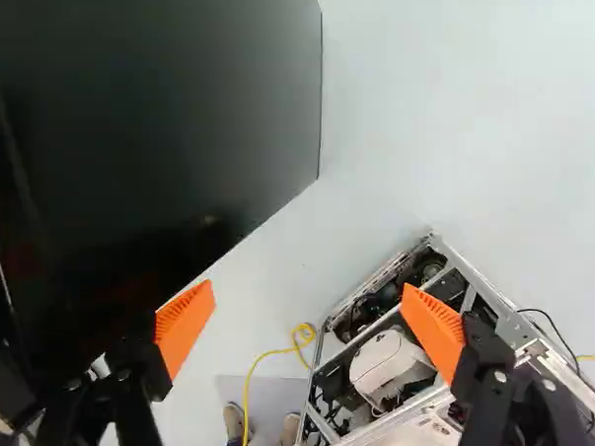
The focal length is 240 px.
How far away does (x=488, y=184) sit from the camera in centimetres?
70.0

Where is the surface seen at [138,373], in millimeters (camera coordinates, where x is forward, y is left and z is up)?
(103, 71, -67)

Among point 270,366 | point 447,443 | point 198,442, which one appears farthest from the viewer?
point 198,442

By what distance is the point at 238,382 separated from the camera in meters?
1.182

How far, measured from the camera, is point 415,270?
28.93 inches

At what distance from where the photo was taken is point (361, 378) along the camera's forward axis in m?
0.475

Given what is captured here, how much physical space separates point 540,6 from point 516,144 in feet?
1.126

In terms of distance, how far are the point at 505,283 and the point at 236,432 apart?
4.730 ft

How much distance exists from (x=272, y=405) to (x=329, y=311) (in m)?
0.688

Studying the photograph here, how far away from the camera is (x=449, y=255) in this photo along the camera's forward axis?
0.552 metres

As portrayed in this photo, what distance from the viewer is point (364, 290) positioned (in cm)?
81.9

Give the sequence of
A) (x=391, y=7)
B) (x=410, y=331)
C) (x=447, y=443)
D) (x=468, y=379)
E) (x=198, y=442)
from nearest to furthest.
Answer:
(x=468, y=379) → (x=447, y=443) → (x=410, y=331) → (x=391, y=7) → (x=198, y=442)

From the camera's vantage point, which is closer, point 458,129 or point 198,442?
point 458,129

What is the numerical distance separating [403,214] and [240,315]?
2.625ft

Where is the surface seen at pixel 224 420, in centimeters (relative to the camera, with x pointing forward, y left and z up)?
(125.6, 41.2, -111.2)

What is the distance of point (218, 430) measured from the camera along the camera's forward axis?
1.326m

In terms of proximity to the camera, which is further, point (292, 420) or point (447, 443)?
point (292, 420)

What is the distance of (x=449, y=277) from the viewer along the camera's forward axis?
1.622ft

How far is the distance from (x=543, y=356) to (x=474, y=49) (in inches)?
29.50

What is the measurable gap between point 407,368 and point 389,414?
0.121 m

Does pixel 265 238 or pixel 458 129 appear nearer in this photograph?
pixel 458 129

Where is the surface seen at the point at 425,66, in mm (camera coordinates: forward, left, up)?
(666, -359, 437)

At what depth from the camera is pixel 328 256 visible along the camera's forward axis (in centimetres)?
87.8
